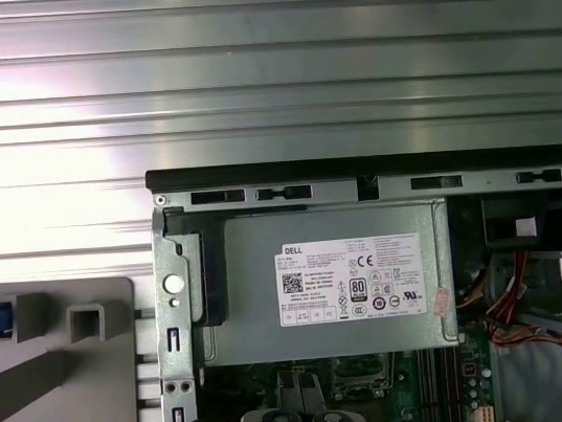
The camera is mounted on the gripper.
Operator: Could you tell me how far apart the grey holder at (52, 373) and the spot at (444, 81) really are in inches? Return JSON.
Robot: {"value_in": 17.2}
Operator: Need depth of the grey holder at (52, 373) from the camera. Measure in inches. Return JSON.
Robot: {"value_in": 13.0}
Operator: How far is the spot at (44, 375) from me, looking through this camera in inches? Return JSON.
Robot: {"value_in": 12.5}
Operator: Report the point-to-point distance between the spot at (542, 185) and the spot at (44, 375). Measure in inches. Return JSON.
Robot: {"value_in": 14.6}
Operator: How far away from the viewer does the spot at (412, 323) sit in inches? Return JSON.
Robot: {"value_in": 8.5}
Operator: What distance is the spot at (542, 185) from the camera at in inches? Return JSON.
Robot: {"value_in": 8.6}
